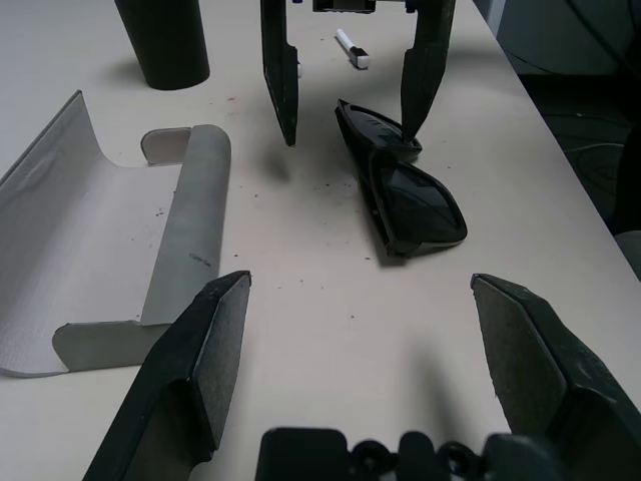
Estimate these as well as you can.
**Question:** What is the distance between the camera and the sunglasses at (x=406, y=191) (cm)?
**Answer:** 21.5 cm.

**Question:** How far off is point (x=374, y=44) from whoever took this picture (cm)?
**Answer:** 44.4 cm.

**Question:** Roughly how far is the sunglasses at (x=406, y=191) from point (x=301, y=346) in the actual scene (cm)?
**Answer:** 10.3 cm.

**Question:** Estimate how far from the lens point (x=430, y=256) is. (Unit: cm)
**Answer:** 20.0 cm.

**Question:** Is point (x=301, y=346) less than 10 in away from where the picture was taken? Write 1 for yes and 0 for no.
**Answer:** 1

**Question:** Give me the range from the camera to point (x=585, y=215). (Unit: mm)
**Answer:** 221 mm.

